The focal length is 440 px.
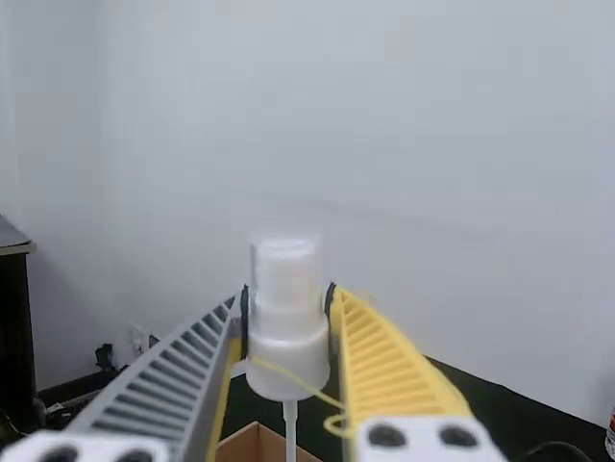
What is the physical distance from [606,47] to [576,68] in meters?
0.04

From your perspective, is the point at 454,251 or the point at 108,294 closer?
the point at 454,251

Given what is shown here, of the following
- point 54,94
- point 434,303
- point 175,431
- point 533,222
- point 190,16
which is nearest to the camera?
point 175,431

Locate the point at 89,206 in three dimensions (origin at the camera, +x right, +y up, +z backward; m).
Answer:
(-0.711, 0.067, -1.516)

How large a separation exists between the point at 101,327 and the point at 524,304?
1500 mm

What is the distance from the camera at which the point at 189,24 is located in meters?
1.05

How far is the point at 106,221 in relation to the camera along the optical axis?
1.49 metres

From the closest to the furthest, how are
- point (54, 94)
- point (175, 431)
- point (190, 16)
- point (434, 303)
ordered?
point (175, 431), point (434, 303), point (190, 16), point (54, 94)

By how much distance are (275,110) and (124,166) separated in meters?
0.66

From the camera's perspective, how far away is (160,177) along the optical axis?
1242 millimetres

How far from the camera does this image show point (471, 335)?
713mm

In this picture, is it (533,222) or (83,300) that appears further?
(83,300)

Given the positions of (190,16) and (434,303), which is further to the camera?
(190,16)

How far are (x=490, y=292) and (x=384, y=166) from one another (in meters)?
0.27

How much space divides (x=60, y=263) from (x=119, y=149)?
1.632 feet

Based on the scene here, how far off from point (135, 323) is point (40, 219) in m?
0.47

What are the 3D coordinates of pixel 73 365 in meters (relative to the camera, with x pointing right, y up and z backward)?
(-0.842, -0.527, -1.665)

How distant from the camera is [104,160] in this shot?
143.1 centimetres

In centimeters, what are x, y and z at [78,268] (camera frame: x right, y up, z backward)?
(-77.5, -15.0, -156.7)

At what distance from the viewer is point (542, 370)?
650 millimetres

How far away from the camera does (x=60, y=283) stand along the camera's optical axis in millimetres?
1561

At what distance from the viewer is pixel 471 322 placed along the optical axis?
0.71 metres

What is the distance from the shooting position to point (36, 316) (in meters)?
1.56
